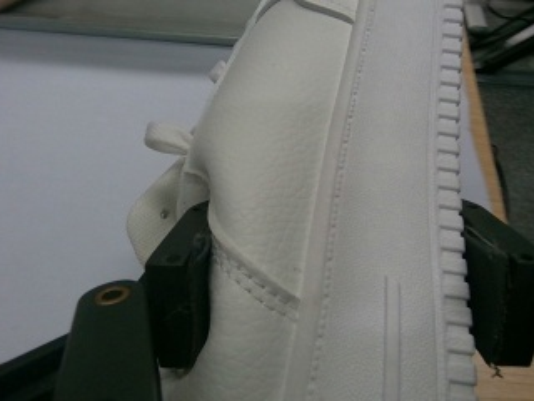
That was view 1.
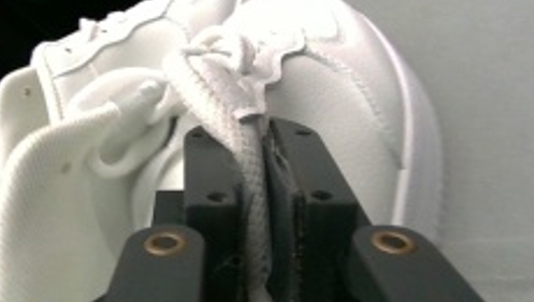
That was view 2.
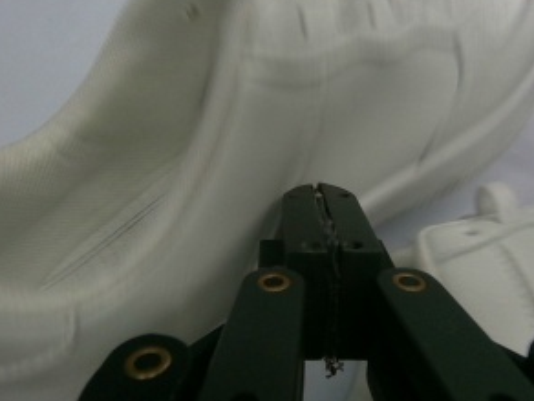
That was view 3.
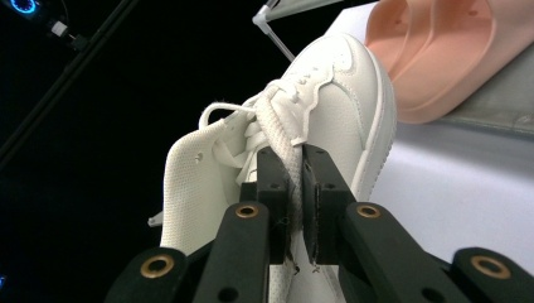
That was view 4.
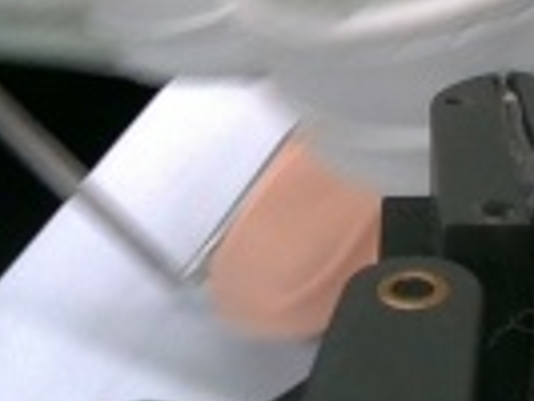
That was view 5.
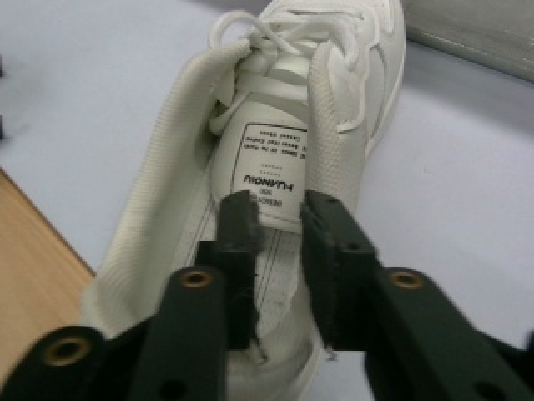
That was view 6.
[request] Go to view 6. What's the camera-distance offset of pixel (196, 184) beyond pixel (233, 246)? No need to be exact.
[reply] 96 mm
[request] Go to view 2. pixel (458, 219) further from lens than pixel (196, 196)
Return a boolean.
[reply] true
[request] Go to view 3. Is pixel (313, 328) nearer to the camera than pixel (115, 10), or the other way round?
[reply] pixel (313, 328)
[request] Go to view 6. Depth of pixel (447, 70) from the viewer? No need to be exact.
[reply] 246 mm
